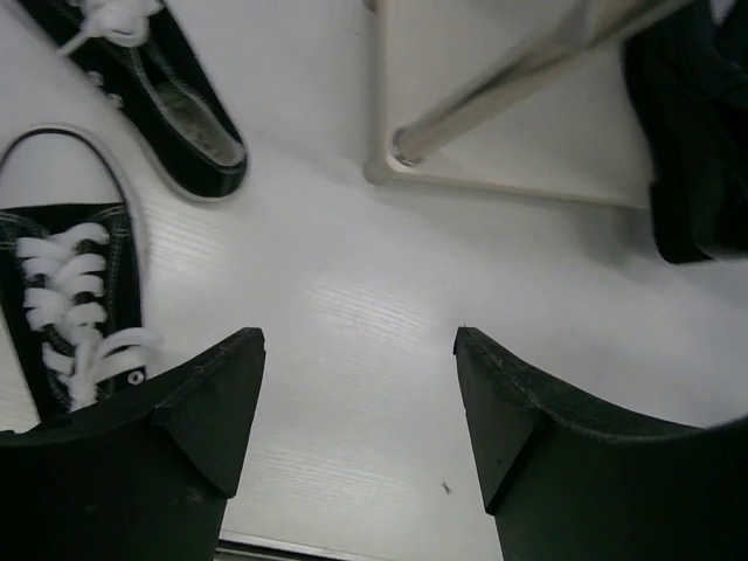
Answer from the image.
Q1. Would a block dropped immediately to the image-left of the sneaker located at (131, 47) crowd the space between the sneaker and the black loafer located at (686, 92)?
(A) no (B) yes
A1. (A) no

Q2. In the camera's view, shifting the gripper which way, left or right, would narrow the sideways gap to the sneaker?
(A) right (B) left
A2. (B) left

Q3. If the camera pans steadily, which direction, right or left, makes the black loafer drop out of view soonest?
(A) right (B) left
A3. (B) left

